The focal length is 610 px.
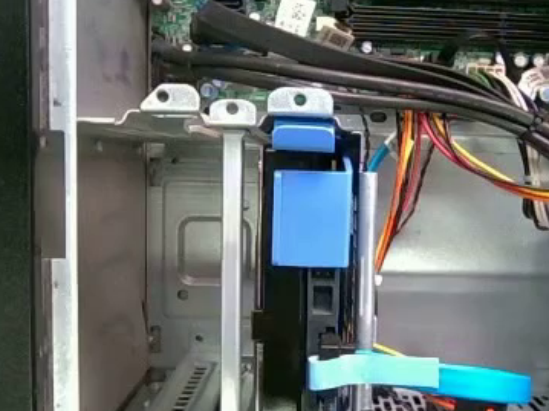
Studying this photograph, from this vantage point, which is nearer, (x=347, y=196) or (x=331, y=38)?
(x=347, y=196)

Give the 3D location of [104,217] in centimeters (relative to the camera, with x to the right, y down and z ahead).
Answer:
(-6.9, 0.5, 25.8)

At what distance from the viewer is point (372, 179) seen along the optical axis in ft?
0.56

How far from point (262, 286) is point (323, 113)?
0.166 feet

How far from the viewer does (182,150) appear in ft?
1.06

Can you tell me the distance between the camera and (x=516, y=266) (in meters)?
0.32

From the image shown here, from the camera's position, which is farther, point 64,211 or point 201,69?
point 201,69

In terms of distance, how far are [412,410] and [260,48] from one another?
0.607 ft

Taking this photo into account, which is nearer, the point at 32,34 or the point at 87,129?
the point at 32,34

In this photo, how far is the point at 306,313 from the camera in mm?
170

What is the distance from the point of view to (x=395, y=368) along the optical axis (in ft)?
0.51

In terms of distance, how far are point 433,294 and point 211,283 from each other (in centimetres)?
11.9

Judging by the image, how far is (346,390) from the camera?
0.18 meters

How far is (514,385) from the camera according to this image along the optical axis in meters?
0.16

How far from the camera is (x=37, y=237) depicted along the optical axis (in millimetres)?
154

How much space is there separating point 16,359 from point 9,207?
0.04 metres

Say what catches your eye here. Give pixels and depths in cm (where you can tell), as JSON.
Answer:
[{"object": "disk", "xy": [311, 219], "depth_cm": 16.4}, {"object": "blue ribbon cable", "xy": [415, 378]}]

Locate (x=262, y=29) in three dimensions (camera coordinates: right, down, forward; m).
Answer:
(-0.004, -0.067, 0.234)
